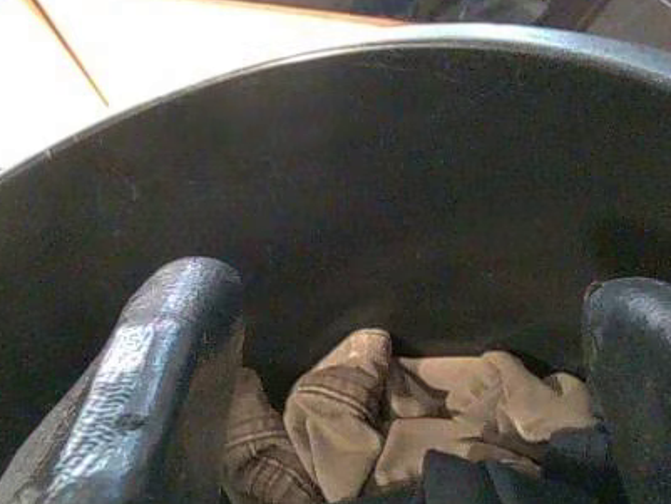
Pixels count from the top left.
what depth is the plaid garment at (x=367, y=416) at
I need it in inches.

Approximately 10.8 in.

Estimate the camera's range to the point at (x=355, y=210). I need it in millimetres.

246 mm or so.

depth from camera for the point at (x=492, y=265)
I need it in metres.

The point at (x=492, y=265) sits about 0.239 m away.

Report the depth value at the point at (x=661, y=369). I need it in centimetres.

Around 7.7 cm.

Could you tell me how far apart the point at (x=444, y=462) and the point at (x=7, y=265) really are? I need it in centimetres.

Approximately 16.6 cm.

